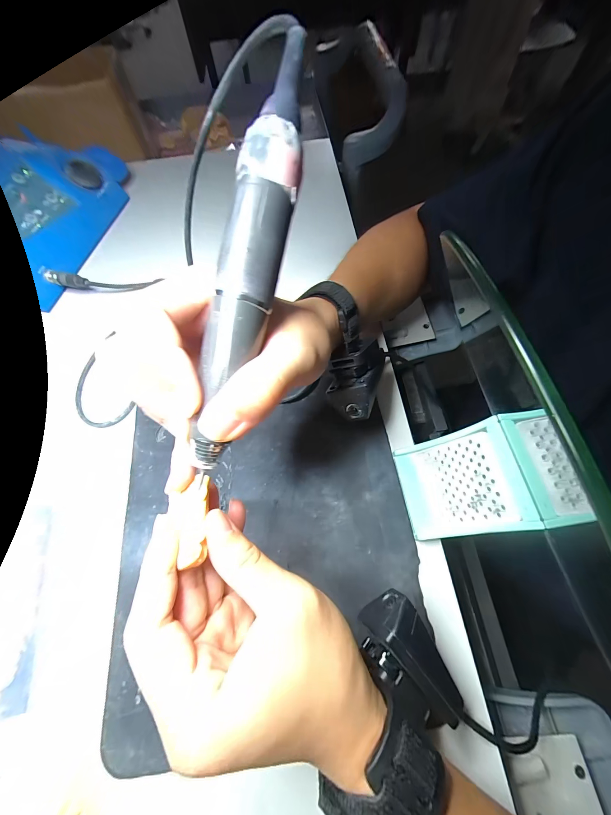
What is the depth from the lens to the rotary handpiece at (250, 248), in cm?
12.3
